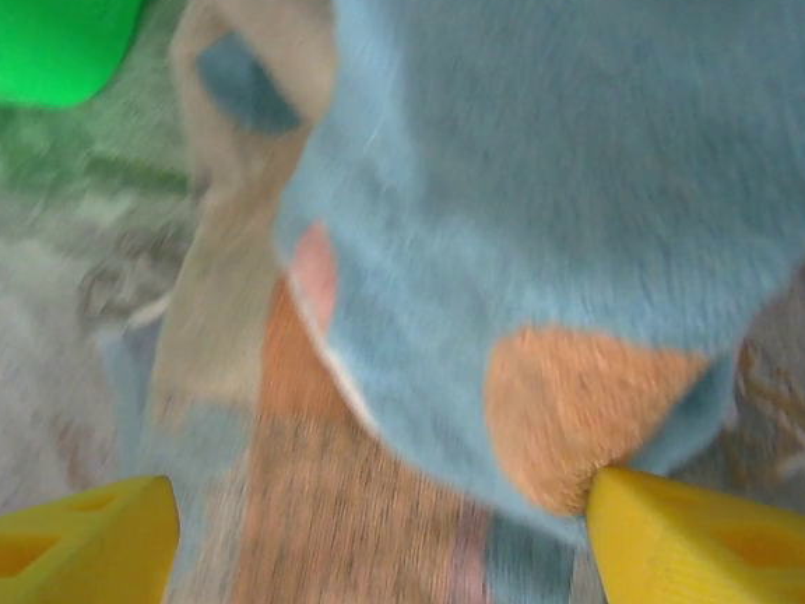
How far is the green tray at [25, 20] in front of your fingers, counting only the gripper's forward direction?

6.1 inches forward.

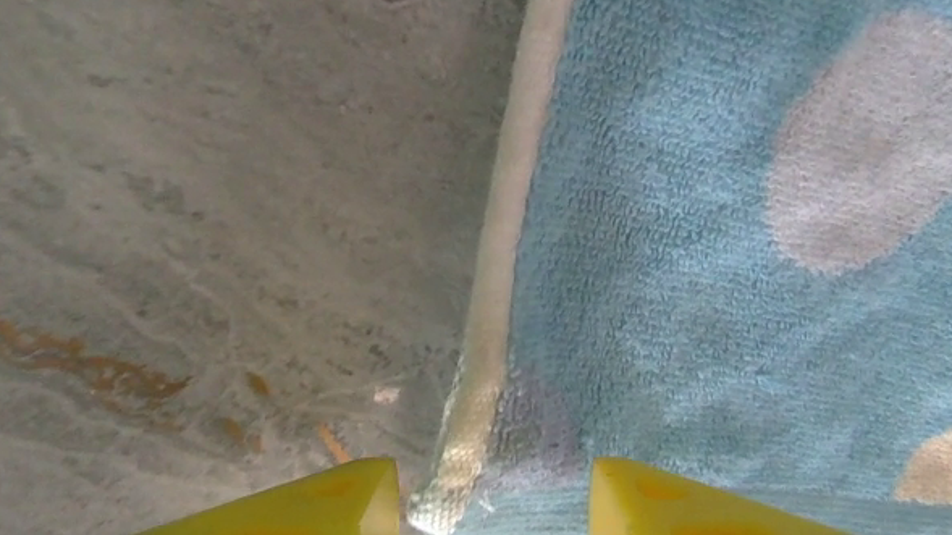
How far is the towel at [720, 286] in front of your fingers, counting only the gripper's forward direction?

1.2 inches forward.

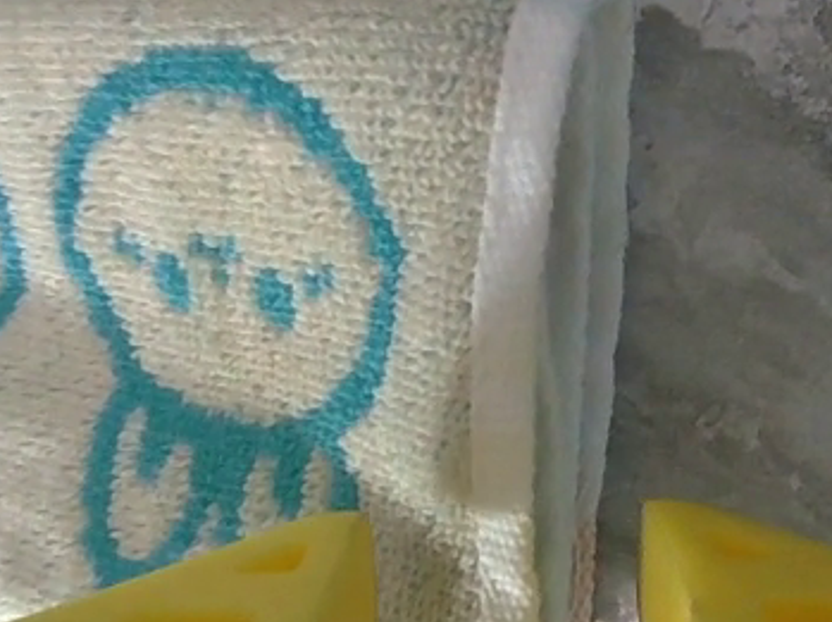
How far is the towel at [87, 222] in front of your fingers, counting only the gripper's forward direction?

1.3 inches forward.

